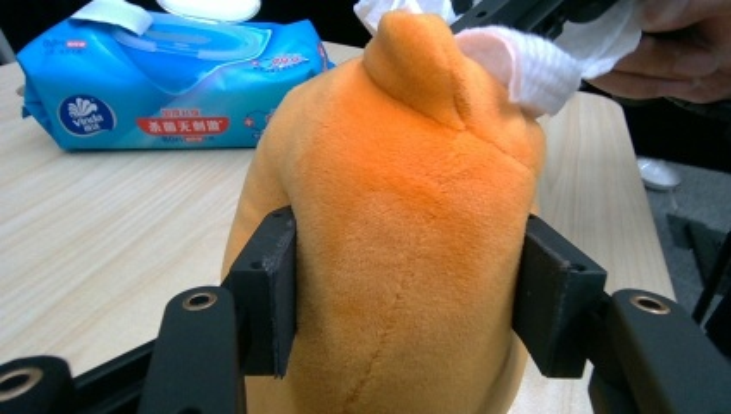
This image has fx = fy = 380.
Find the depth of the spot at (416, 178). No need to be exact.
8cm
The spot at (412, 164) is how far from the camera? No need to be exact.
8cm
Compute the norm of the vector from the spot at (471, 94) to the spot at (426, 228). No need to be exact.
3cm
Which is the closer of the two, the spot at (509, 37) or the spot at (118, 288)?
the spot at (509, 37)
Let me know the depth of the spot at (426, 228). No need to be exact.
8cm
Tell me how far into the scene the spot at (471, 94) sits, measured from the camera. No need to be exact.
8cm
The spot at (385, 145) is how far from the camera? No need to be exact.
8cm
